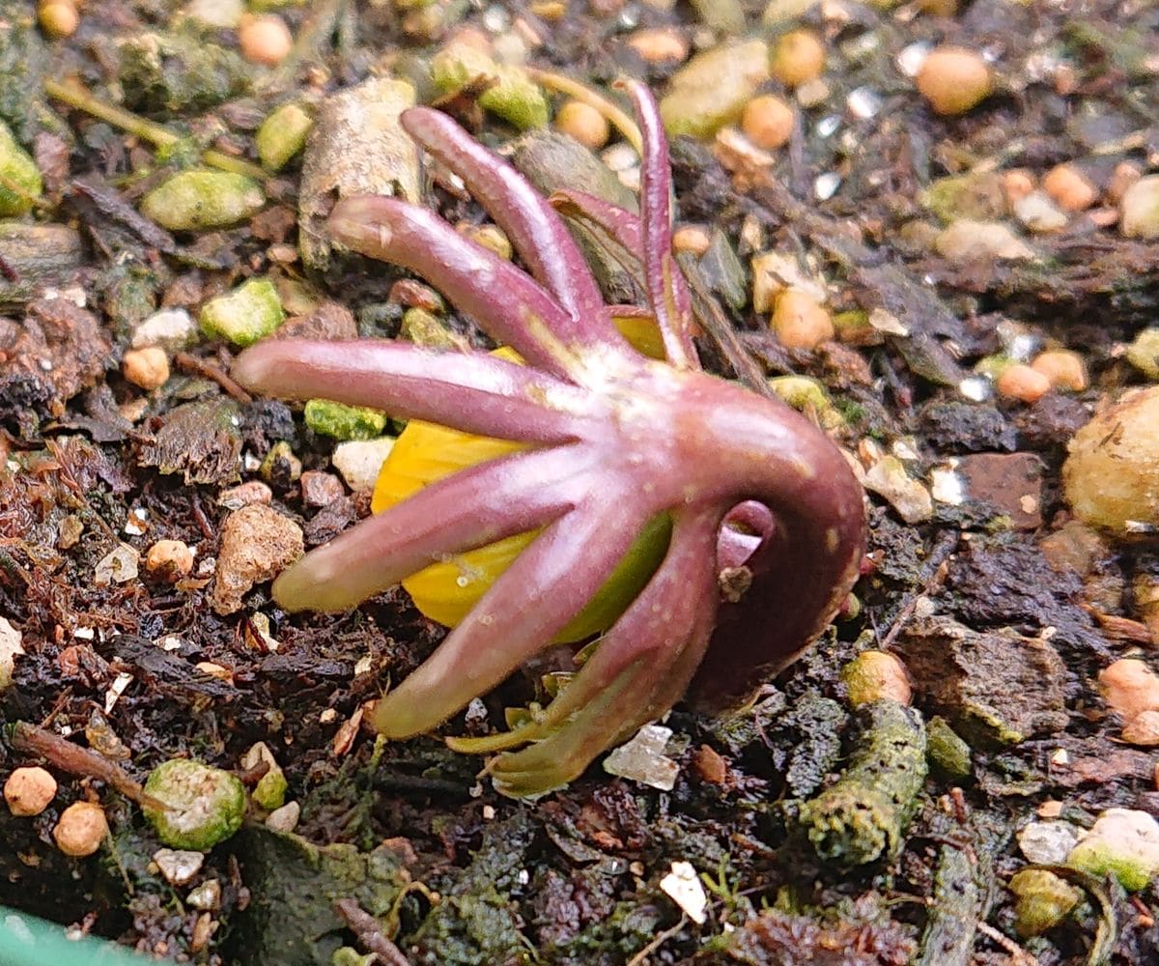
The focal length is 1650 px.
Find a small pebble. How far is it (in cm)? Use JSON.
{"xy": [253, 553], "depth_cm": 7.9}
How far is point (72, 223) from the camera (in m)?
0.093
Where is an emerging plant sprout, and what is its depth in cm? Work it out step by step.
Location: (576, 470)
Edge pixels: (402, 117), (709, 703)
Size in pixels = √((709 - 402)² + (703 - 117)²) = 662 px
Physical size ≈ 2.5 cm
Distance from the camera = focal length × physical size / size in pixels = 1650 × 2.5 / 662 = 6.2 cm
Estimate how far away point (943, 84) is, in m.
0.102
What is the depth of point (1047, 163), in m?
0.100
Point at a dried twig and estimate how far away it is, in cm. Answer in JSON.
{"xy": [79, 762], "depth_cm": 7.4}
